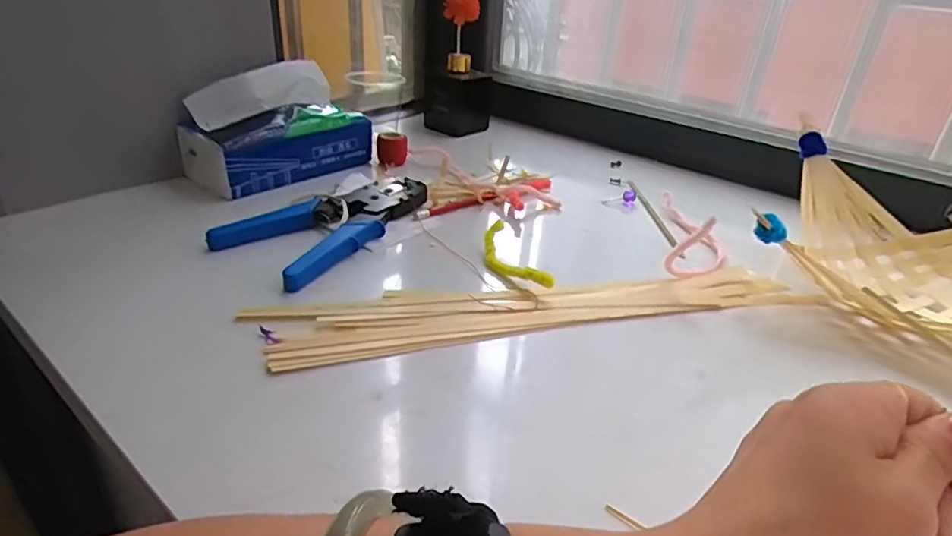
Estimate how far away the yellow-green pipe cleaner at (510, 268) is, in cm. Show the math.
Edges: (491, 225), (549, 288)
Physical size ≈ 6.9 cm
Size in pixels = √((549 − 491)² + (288 − 225)²) = 86 px
Focal length ≈ 560 px
Distance from the camera = focal length × physical size / size in pixels = 560 × 6.9 / 86 = 44.9 cm
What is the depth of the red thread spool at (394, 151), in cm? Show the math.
Edges: (392, 131), (392, 167)
Physical size ≈ 4.1 cm
Size in pixels = 167 − 131 = 36 px
Distance from the camera = focal length × physical size / size in pixels = 560 × 4.1 / 36 = 63.8 cm
